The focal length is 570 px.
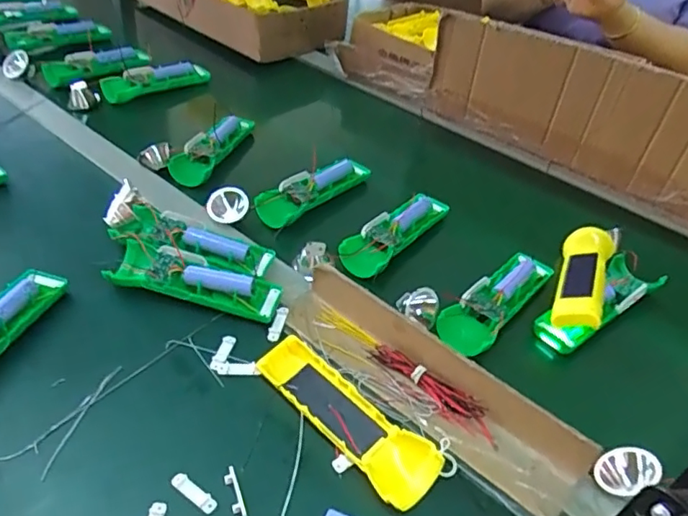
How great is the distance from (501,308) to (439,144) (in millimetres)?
456

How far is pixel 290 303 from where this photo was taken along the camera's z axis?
0.56 meters

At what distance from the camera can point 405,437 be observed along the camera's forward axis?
42.9 cm

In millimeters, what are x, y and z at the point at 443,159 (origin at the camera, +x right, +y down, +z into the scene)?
(160, -159, 928)

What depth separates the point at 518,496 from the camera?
422mm

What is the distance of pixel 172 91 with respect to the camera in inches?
36.16

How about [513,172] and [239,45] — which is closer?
[513,172]

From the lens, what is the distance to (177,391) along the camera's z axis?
472mm

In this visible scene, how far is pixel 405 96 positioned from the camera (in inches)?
37.49

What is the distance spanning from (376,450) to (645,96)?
1.858 feet

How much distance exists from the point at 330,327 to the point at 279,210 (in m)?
0.17

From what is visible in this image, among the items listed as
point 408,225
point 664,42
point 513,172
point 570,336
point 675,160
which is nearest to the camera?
point 570,336

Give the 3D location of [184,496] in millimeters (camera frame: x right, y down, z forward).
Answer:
(-114, 170, 401)

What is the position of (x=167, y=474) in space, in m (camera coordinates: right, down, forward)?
(-0.130, 0.159, 0.411)

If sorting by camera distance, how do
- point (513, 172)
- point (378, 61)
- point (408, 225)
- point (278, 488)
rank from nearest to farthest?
point (278, 488) → point (408, 225) → point (513, 172) → point (378, 61)

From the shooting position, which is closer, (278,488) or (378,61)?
(278,488)

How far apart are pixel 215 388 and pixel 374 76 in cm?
66.9

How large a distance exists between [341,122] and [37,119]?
0.54 meters

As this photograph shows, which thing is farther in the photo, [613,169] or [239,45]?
[239,45]

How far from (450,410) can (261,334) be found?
7.04 inches

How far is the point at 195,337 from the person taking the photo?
1.682ft

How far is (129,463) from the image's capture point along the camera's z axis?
1.371 feet

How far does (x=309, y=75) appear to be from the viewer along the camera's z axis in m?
1.01
